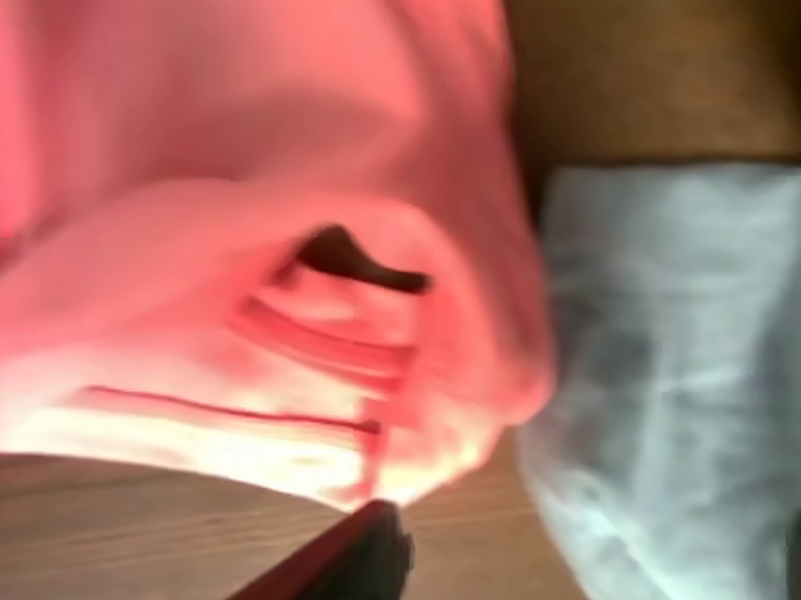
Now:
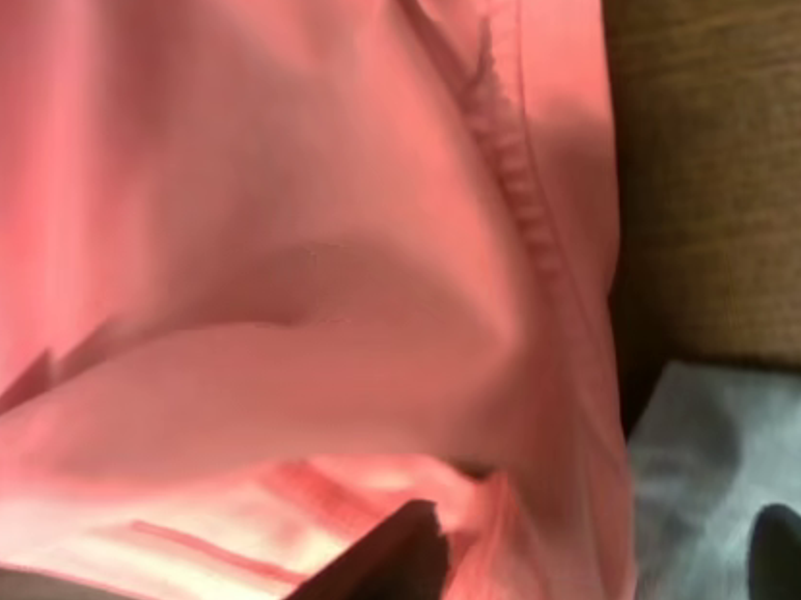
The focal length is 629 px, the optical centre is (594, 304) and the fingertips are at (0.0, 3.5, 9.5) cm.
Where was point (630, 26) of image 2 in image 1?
out of view
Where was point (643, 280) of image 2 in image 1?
[532, 102]
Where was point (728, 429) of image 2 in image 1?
[616, 219]
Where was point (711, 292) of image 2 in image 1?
[590, 104]
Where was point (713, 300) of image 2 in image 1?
[592, 111]
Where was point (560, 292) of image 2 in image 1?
[463, 100]
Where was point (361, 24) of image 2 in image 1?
out of view
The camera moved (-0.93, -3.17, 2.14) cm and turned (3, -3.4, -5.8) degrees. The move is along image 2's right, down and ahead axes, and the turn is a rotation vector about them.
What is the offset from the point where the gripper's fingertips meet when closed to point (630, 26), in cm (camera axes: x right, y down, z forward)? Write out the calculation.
Same point in image 1: out of view, so can't triangulate
Estimated depth: about 10.6 cm
Right of the camera = (x - centre x) * depth / focal length = (630 - 594) * 10.6 / 629 = 0.6 cm
Down from the camera = (y - centre y) * depth / focal length = (26 - 304) * 10.6 / 629 = -4.7 cm
Offset = (right, down, depth) - fingertips = (0.6, -4.7, 10.6) - (0.0, 3.5, 9.5) = (0.6, -8.2, 1.1) cm
Between the fingers? no
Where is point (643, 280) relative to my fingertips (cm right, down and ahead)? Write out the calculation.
Same point in image 1: (532, 102)
Lens distortion: small
Corrected for the turn = (532, 102) rotated by (-3, 3.4, 5.8) degrees = (589, 135)
Disparity in y = 135 - 280 = -145 px
Pixels from centre = 135 - 304 = -169 px
Depth = (focal length * move down - pixels from centre * move ahead) / disparity = (629 * (-3.17) - (-169) * 2.14) / (-145) = (-1993.93 - (-361.66)) / (-145) = -1632.27 / (-145) = 11.3 cm
Right of the camera = (x - centre x) * depth / focal length = (643 - 594) * 11.3 / 629 = 0.9 cm
Down from the camera = (y - centre y) * depth / focal length = (280 - 304) * 11.3 / 629 = -0.4 cm
Offset = (right, down, depth) - fingertips = (0.9, -0.4, 11.3) - (0.0, 3.5, 9.5) = (0.9, -3.9, 1.8) cm
Between the fingers? no
